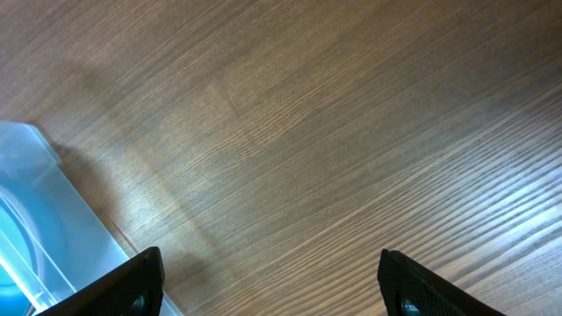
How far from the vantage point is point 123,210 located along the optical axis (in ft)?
1.20

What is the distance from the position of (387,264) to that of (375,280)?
0.903ft

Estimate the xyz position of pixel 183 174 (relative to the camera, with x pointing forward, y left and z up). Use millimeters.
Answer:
(352, 117, -21)

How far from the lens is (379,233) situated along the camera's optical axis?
32.7cm

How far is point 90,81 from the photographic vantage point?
36.0cm

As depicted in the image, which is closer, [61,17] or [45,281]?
[45,281]

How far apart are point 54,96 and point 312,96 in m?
0.33

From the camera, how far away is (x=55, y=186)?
0.35m

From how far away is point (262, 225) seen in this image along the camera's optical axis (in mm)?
343

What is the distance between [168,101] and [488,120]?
36.6 centimetres

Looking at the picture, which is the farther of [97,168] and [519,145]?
[97,168]

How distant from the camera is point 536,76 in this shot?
0.30m

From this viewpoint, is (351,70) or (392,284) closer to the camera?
(392,284)

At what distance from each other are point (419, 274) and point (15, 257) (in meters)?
0.32

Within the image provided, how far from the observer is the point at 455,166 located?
12.27 inches

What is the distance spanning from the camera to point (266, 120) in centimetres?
33.4

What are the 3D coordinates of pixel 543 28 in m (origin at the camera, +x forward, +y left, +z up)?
(0.292, -0.274, 0.133)
